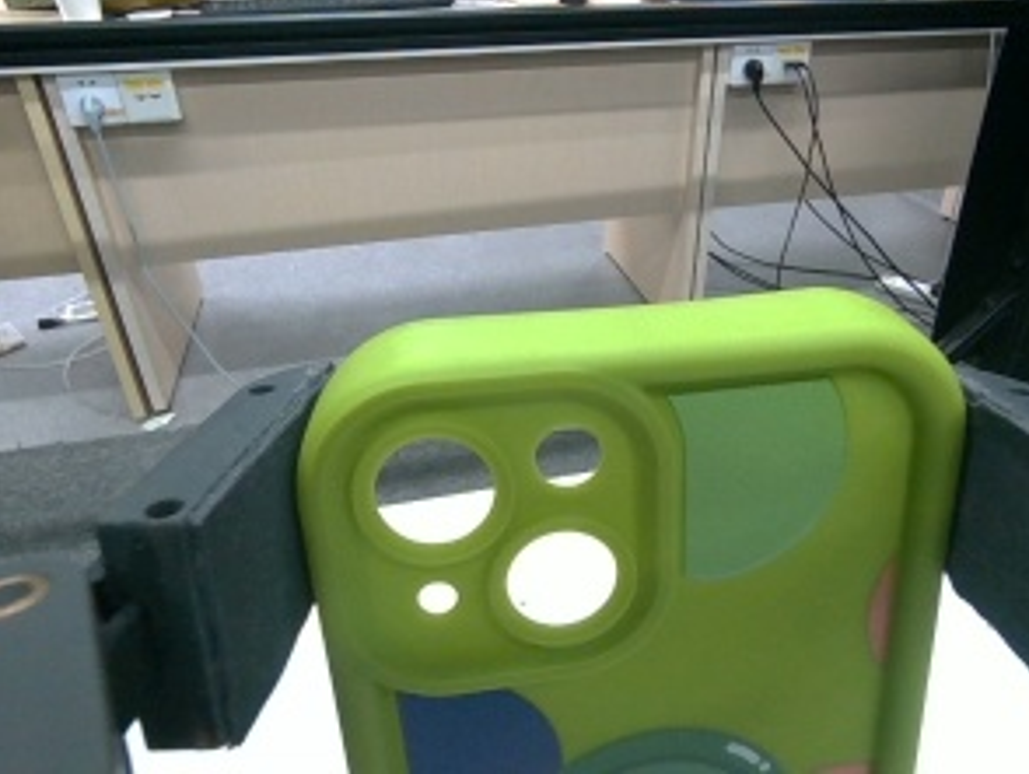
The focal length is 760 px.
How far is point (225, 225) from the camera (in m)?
1.481
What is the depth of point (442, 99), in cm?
144.1
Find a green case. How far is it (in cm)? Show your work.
Location: (656, 614)
Edges: (306, 532), (946, 532)
Size in the image = 946 - 306 = 640 px
Actual size ~ 7.6 cm
Depth = focal length * actual size / size in the image = 760 * 7.6 / 640 = 9.0 cm
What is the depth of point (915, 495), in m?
0.091
